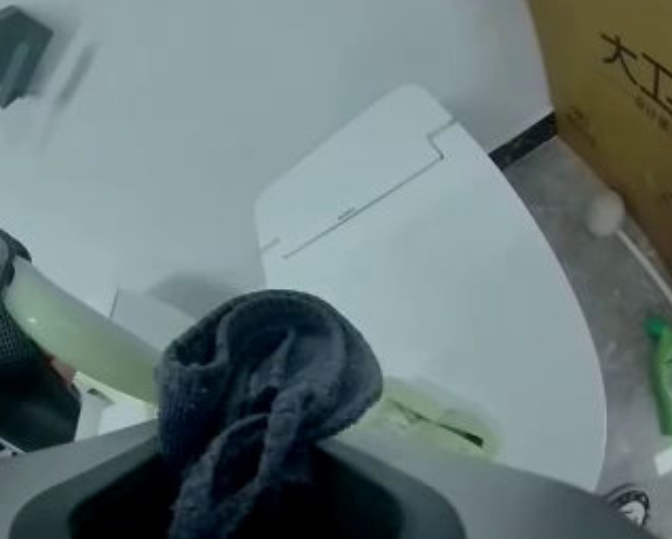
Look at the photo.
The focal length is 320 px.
Operator: As seen in the photo, which lies farther from the camera: point (180, 85) or point (159, 28)?
Robot: Point (180, 85).
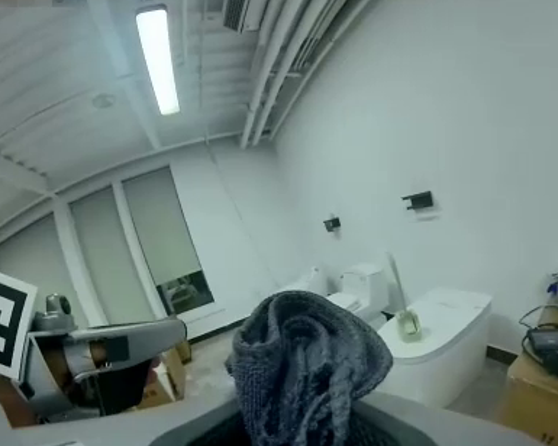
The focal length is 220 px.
Operator: As seen in the photo, which lies farther from the camera: the toilet brush at (409, 320) or the cloth at (306, 383)?
Robot: The toilet brush.
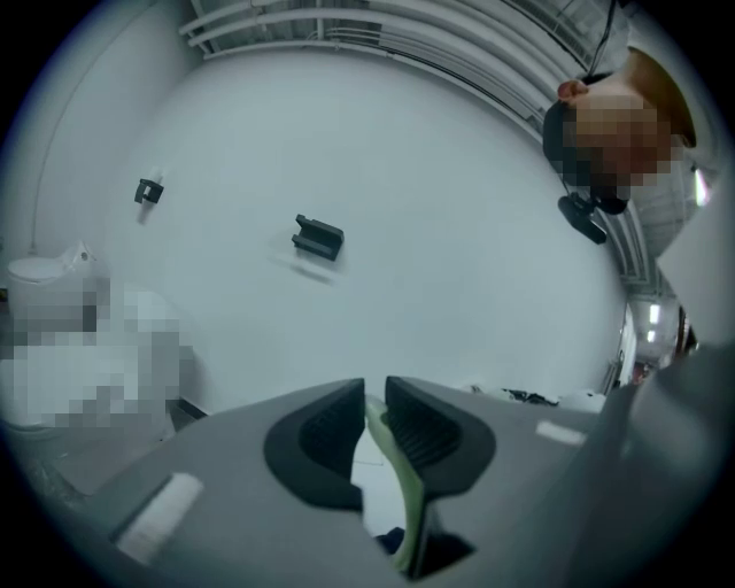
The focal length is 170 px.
Operator: As seen in the photo, which lies farther from the camera: point (258, 239) or point (502, 267)?
Robot: Point (502, 267).
